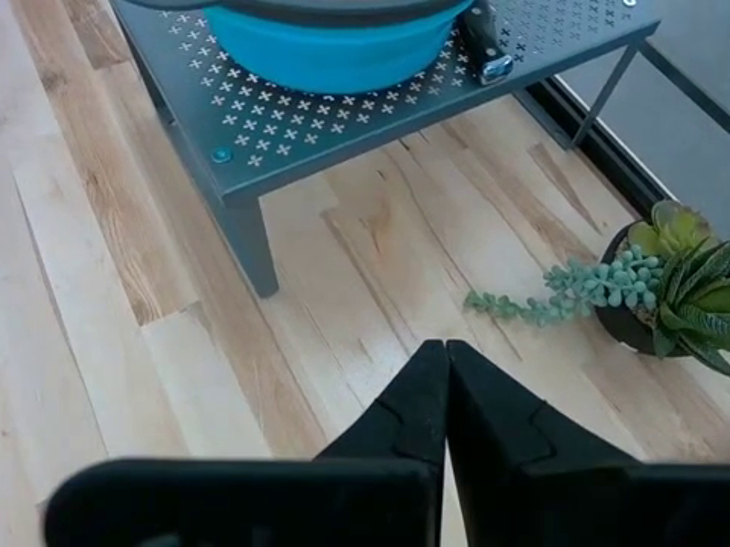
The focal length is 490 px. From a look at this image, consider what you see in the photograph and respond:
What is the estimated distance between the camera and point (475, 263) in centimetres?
39.3

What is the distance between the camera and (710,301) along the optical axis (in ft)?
0.903

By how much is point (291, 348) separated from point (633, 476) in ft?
1.093

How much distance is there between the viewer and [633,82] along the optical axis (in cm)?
179.0

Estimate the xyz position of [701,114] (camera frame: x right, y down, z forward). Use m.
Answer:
(1.236, -0.584, 1.715)

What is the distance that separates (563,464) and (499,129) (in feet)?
1.463

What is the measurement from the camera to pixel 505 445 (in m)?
0.062

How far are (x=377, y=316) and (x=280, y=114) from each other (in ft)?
0.534

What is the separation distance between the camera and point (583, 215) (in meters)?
0.419

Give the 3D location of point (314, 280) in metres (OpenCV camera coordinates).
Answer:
(-0.038, 0.005, 0.383)

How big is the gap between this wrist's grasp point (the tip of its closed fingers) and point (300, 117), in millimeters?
204

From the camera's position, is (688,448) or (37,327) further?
(37,327)

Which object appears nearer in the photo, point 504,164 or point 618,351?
point 618,351

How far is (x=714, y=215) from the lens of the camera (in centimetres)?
150.3

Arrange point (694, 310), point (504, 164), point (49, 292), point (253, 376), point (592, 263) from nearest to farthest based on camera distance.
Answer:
point (694, 310) → point (253, 376) → point (49, 292) → point (592, 263) → point (504, 164)

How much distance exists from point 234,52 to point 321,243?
16.6 cm

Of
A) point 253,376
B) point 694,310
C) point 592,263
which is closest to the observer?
point 694,310

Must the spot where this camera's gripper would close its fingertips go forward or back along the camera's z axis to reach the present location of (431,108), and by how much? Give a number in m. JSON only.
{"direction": "forward", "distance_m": 0.174}

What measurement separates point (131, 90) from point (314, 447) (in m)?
0.360

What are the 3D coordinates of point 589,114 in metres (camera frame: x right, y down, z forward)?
(0.196, -0.139, 0.417)

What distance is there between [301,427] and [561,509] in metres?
0.303

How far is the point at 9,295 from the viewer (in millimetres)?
368

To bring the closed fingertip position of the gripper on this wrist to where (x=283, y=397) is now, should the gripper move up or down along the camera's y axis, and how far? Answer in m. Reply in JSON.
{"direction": "down", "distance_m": 0.066}

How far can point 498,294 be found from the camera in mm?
381

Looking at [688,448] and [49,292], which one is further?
[49,292]

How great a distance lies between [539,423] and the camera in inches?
2.59

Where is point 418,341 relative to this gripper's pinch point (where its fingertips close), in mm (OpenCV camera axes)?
(22, 31, 254)
